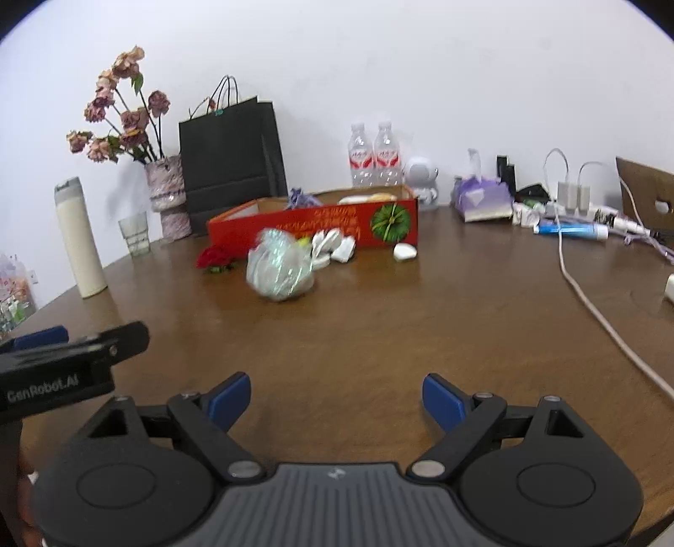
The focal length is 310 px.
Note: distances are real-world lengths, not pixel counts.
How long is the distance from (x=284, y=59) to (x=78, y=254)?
67.5 centimetres

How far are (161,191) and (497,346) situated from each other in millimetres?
849

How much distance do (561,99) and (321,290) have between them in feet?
2.81

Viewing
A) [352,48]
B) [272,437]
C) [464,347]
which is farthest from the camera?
[352,48]

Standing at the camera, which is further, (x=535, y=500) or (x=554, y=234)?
(x=554, y=234)

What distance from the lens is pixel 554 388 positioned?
0.16 meters

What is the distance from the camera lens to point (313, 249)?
399mm

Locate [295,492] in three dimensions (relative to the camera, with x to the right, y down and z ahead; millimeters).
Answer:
(-8, 35, 50)

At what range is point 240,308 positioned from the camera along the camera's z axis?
32.0 centimetres

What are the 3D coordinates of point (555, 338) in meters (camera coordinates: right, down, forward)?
(0.173, 0.028, 0.205)

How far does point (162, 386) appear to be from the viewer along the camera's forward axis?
0.21 metres

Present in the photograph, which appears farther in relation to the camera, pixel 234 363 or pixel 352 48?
pixel 352 48

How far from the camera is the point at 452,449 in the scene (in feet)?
0.21

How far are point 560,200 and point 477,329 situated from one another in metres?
0.56

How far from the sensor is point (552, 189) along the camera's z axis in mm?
673

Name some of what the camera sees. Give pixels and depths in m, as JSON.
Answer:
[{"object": "red cardboard box", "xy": [340, 216], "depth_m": 0.431}, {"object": "white cap", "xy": [405, 253], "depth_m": 0.384}]

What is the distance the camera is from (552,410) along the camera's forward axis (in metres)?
0.07

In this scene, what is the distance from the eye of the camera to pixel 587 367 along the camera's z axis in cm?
16.7
